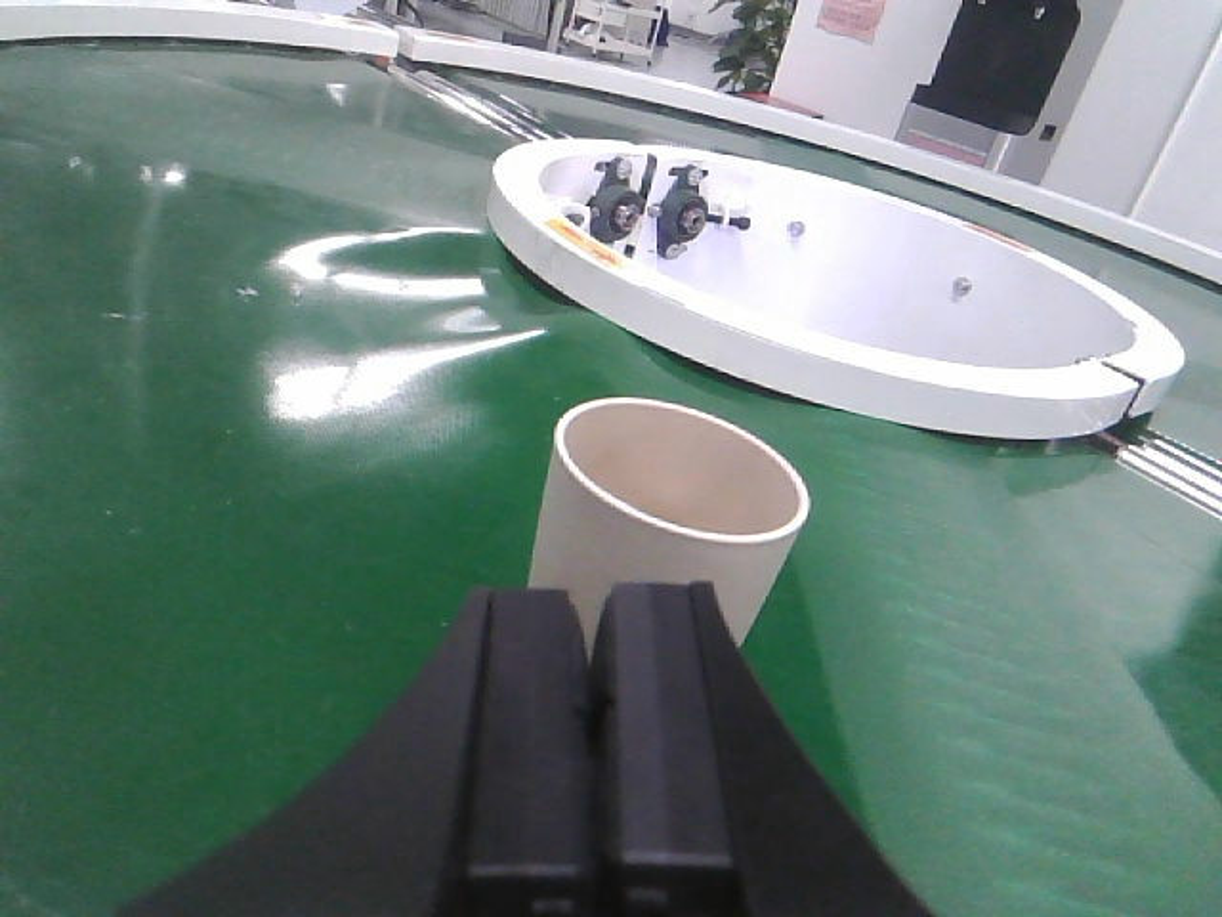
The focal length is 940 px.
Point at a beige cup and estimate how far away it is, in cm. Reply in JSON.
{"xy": [659, 495], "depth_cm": 32.3}
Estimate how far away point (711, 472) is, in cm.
31.6
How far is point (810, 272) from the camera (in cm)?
114.0
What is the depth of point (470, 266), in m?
0.680
